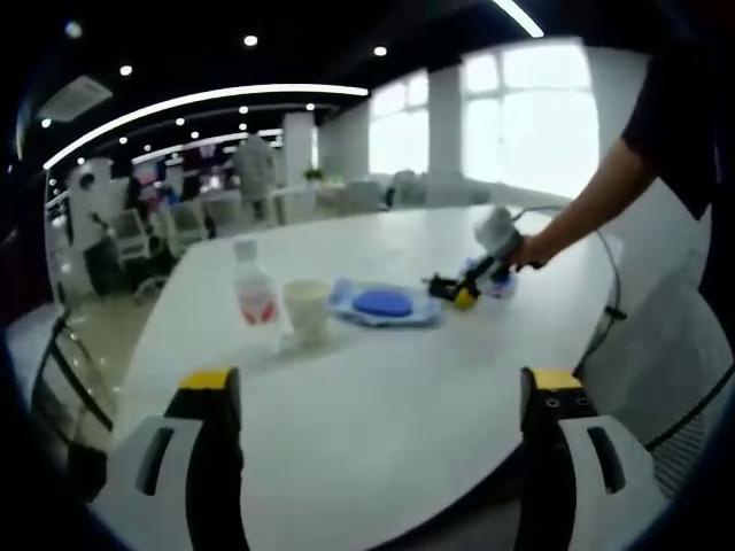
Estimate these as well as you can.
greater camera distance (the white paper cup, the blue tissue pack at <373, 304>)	the blue tissue pack
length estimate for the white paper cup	9.6 cm
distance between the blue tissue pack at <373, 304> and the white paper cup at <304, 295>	14.4 cm
